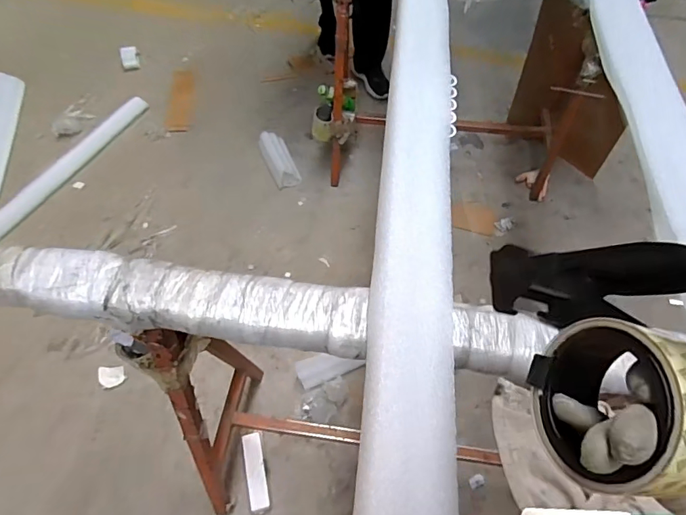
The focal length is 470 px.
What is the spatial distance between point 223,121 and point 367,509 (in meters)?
1.958

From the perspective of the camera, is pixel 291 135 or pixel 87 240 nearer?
pixel 87 240

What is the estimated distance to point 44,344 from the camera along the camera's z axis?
1.493m

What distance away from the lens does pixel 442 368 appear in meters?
0.532

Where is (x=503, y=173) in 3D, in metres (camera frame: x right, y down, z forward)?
(0.667, -0.347, 1.908)

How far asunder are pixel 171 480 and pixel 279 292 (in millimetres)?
888

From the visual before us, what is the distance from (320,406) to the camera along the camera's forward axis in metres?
1.330

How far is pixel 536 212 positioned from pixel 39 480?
71.89 inches

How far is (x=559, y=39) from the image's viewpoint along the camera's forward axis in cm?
159.5

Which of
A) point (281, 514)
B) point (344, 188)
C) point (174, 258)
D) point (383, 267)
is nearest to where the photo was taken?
point (383, 267)

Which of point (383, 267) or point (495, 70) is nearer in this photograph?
point (383, 267)

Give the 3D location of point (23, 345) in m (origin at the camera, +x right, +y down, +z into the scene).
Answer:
(-0.949, 0.264, 1.480)

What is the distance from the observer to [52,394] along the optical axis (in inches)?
56.84

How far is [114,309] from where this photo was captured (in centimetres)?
61.5

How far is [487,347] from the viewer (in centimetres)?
58.2

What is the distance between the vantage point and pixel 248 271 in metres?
1.659

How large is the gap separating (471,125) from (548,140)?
0.300 meters

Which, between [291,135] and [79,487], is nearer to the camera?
[79,487]

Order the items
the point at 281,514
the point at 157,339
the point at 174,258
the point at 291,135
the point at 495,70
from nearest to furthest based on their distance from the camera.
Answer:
the point at 157,339, the point at 281,514, the point at 174,258, the point at 291,135, the point at 495,70

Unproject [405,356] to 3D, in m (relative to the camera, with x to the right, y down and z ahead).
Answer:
(0.071, 0.111, 0.524)

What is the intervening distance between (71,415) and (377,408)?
1270mm

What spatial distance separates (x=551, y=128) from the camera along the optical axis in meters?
1.749

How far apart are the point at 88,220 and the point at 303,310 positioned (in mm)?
1436
